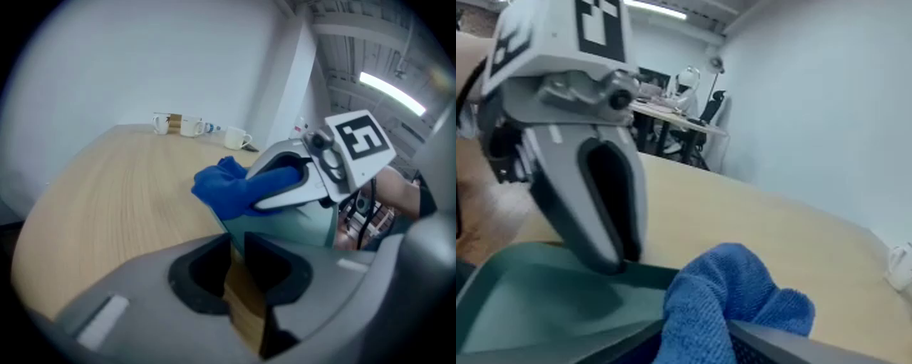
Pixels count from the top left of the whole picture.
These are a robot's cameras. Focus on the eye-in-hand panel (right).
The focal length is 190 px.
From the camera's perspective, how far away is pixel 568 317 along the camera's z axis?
9.3cm

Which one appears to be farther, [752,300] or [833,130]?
[833,130]

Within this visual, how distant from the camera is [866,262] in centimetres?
29.7

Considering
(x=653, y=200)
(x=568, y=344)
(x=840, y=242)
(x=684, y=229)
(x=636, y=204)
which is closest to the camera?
(x=568, y=344)

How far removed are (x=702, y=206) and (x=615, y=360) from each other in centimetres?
24.2

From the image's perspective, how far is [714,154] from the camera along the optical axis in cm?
274.7

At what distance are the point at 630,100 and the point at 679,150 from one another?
267.9 centimetres

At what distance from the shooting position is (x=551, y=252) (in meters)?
0.13

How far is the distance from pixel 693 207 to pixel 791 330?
0.20 meters

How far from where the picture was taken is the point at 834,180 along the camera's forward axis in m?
0.89

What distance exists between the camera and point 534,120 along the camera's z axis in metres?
0.09

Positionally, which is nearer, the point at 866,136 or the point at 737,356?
the point at 737,356

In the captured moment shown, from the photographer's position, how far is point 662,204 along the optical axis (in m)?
0.26

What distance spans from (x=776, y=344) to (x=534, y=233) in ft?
0.65

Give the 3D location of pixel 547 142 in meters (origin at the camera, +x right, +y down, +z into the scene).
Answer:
(-0.077, -0.025, 0.100)

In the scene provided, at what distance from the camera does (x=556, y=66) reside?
0.09 meters

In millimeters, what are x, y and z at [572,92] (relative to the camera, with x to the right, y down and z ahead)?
(-66, -56, 108)
